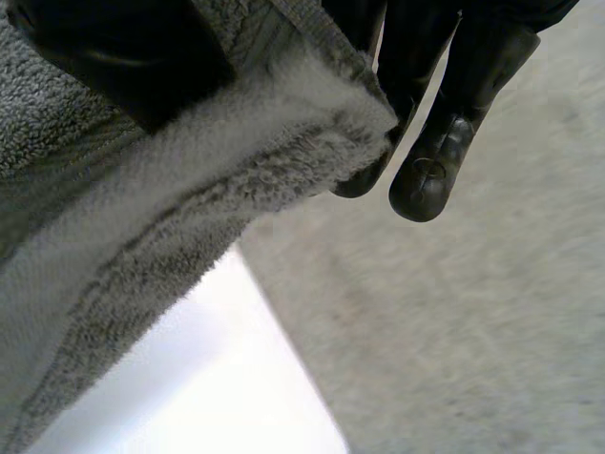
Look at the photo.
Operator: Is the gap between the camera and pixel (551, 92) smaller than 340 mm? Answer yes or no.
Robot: No
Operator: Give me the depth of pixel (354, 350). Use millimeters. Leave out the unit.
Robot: 671
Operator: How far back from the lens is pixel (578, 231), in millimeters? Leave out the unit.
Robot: 534
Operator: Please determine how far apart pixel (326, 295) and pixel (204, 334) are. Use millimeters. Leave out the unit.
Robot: 223
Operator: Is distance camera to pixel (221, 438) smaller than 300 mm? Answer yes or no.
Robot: No
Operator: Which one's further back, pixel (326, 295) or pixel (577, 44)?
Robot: pixel (326, 295)
